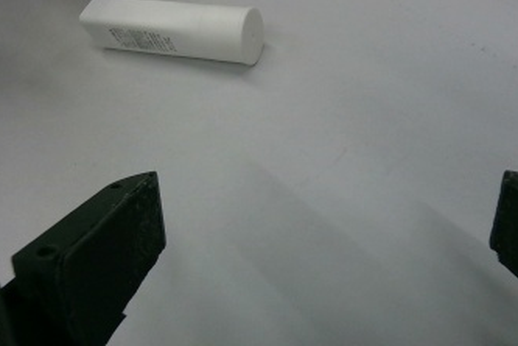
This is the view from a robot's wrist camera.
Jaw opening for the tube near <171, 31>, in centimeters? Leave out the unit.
2.4
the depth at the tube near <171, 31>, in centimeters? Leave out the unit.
15.3
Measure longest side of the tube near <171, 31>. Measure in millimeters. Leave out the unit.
92
